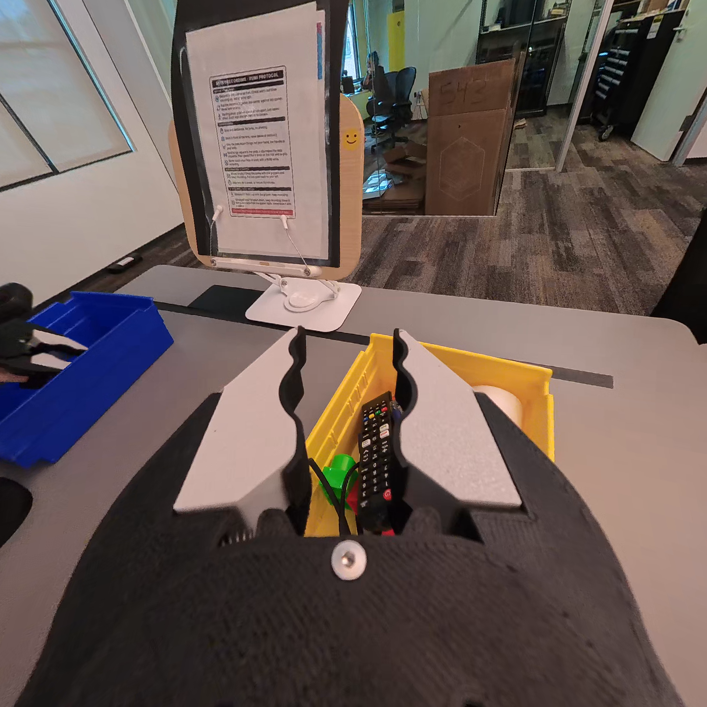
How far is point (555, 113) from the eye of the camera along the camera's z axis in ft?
15.323

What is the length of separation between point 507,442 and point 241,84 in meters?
0.544

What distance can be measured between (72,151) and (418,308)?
336.9 centimetres

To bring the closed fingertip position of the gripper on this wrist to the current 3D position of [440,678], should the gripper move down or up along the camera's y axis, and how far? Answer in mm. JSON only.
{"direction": "down", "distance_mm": 55}

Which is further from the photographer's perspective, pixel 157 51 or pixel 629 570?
pixel 157 51

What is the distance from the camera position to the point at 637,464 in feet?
1.108

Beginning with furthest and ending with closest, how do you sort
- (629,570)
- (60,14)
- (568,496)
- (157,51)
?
(157,51)
(60,14)
(629,570)
(568,496)

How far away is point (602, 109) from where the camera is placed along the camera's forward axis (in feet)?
12.191

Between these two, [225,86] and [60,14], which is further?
[60,14]

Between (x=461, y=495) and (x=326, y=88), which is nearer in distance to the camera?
(x=461, y=495)

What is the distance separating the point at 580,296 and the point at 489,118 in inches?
55.82

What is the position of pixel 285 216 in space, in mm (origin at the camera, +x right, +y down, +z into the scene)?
(-104, -210, 455)

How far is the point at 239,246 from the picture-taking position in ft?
1.666

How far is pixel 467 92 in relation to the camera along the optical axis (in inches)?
79.34

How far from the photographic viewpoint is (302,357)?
125mm

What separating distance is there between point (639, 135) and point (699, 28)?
825 millimetres

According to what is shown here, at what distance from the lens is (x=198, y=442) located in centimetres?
7.6

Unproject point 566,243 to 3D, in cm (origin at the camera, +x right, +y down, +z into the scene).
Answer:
(146.3, -75.2, 203.7)

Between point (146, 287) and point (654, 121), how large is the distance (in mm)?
4826

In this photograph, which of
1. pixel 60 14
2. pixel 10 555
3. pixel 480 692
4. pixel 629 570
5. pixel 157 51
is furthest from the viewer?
pixel 157 51

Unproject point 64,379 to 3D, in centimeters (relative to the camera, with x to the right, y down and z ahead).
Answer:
(-41.3, 3.7, 42.5)

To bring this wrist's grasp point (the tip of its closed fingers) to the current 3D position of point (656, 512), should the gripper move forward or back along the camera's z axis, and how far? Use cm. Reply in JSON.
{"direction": "forward", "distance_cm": 15.0}

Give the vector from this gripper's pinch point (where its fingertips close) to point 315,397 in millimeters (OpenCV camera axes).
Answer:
(-57, 82, 309)

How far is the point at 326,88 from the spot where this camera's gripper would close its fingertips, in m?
0.384

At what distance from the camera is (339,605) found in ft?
0.148

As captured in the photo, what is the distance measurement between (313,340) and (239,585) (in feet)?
1.702

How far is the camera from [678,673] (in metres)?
0.229
